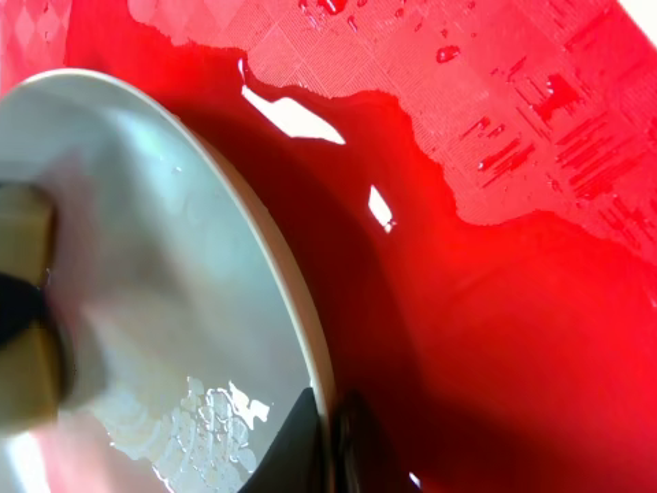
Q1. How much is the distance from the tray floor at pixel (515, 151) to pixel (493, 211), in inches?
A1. Somewhere around 0.4 inches.

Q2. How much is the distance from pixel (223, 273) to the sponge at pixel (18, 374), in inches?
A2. Somewhere around 3.5 inches.

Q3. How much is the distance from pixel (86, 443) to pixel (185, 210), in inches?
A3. Somewhere around 3.9 inches.

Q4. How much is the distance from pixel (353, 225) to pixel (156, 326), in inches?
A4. Somewhere around 2.7 inches.

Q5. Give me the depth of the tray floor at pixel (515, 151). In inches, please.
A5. It's about 3.1 inches away.

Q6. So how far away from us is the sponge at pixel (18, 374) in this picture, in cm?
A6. Roughly 14.5 centimeters.

